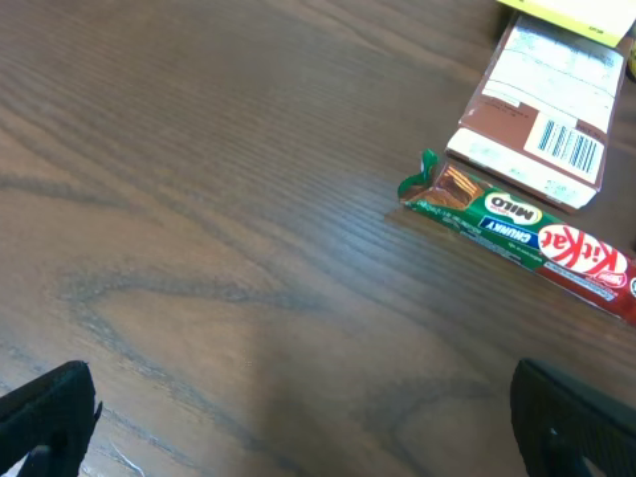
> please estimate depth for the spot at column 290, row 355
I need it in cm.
That's 18.2cm.
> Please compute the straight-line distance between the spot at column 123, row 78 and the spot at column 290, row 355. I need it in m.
I'd say 0.185m.
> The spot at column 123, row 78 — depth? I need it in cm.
It's 24.3cm away.
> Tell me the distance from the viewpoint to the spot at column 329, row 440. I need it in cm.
I'd say 16.9cm.
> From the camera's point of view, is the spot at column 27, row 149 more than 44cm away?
no
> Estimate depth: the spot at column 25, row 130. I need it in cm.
Somewhere near 21.7cm.
